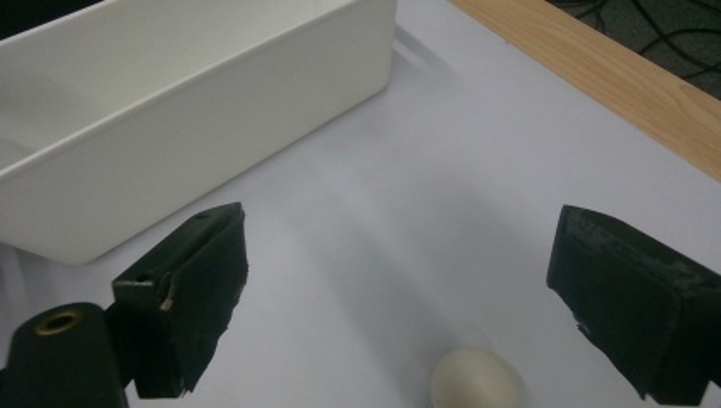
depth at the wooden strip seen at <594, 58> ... 334 mm.
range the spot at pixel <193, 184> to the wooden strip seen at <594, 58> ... 355 mm.
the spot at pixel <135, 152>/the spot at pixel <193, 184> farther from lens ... The spot at pixel <193, 184>.
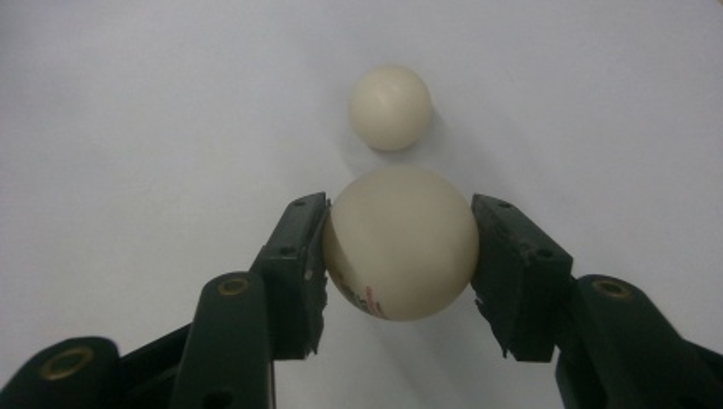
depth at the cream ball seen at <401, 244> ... 69 mm.
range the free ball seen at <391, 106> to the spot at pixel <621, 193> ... 134 mm.
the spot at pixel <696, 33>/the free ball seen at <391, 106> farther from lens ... The spot at pixel <696, 33>.
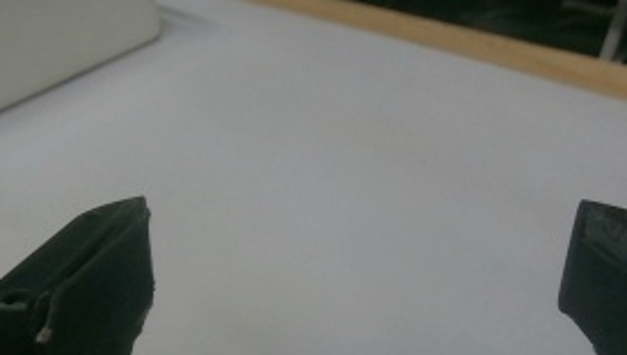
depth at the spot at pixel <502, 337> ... 219 mm.
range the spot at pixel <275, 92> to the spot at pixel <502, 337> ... 253 mm.
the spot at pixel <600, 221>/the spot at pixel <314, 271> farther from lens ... The spot at pixel <314, 271>.
